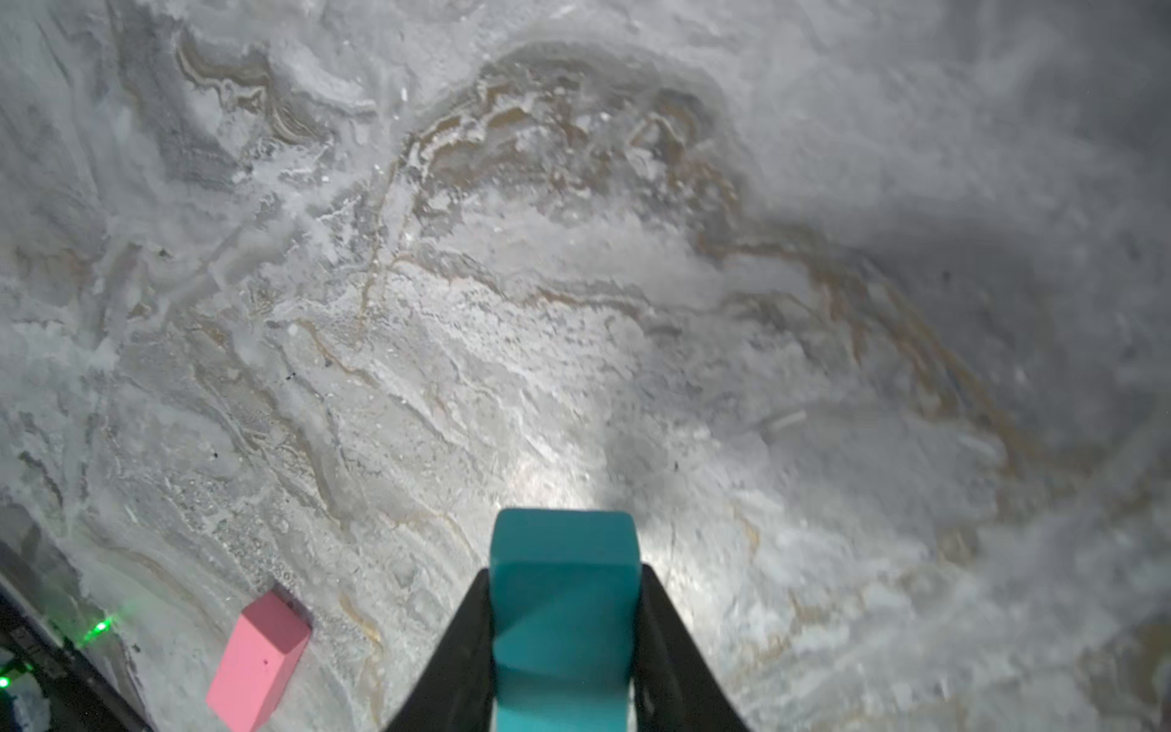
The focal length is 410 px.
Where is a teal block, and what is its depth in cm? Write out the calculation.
Pixel: (563, 565)
Edge pixels: (493, 620), (633, 620)
Apparent size = 633 − 493 = 140 px
Real size ≈ 2.7 cm
Distance from the camera = focal length × real size / apparent size = 410 × 2.7 / 140 = 7.9 cm
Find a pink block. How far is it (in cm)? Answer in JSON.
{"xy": [270, 636], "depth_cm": 17.7}
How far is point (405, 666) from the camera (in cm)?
17.5
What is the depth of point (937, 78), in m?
0.11
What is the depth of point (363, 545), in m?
0.17
